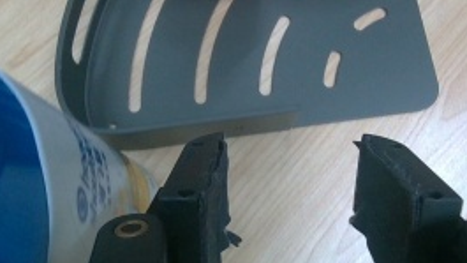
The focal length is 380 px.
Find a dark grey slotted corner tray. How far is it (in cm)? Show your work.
Position in the image: (385, 80)
Endpoints: (59, 45), (427, 45)
Size in the image = 427 - 59 = 368 px
True size: about 22.2 cm
Depth = focal length * true size / size in the image = 380 * 22.2 / 368 = 22.9 cm
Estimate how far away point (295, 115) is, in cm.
20.8
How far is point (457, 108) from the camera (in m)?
0.24
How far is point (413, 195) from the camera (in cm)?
7.6
